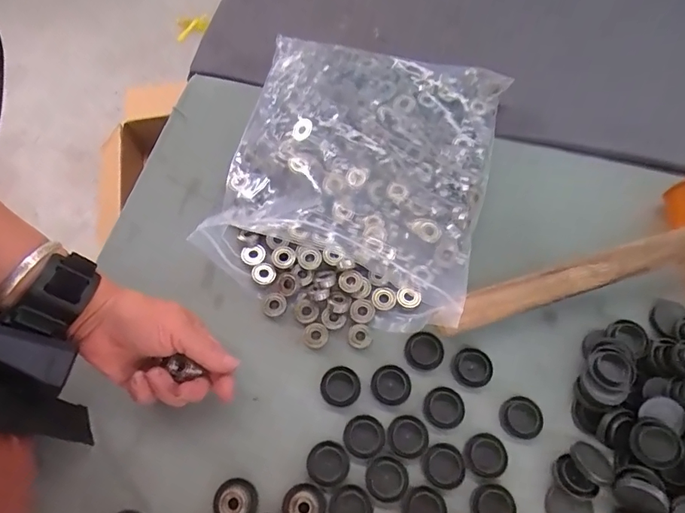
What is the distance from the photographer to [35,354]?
0.956ft

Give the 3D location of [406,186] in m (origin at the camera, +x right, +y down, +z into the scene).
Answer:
(0.057, -0.063, 0.408)

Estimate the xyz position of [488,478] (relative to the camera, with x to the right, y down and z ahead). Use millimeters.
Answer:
(110, 167, 343)

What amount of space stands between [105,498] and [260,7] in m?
0.594

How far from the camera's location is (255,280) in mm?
405

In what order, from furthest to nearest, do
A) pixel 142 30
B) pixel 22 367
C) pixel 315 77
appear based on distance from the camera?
pixel 142 30 → pixel 315 77 → pixel 22 367

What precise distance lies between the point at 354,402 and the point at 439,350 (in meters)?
0.081

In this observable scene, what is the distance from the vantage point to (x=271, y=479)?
34.6 centimetres

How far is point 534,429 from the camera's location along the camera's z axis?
35.1 centimetres

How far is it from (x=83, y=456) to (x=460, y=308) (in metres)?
0.310

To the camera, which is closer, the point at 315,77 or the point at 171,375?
the point at 171,375

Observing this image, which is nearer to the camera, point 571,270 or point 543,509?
point 543,509

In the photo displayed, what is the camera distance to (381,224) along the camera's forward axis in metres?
0.417

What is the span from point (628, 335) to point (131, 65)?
1.426m

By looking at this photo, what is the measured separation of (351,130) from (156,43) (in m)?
1.154

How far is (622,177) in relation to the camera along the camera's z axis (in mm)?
468

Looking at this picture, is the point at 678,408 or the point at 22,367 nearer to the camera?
the point at 22,367

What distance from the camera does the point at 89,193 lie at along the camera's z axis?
50.03 inches

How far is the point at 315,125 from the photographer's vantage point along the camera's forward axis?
0.402 m

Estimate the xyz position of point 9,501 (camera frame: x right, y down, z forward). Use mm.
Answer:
(-199, 146, 271)

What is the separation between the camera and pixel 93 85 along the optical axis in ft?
4.454

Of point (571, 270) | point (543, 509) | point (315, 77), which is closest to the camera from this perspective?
point (543, 509)

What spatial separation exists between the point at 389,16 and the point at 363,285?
1.471ft
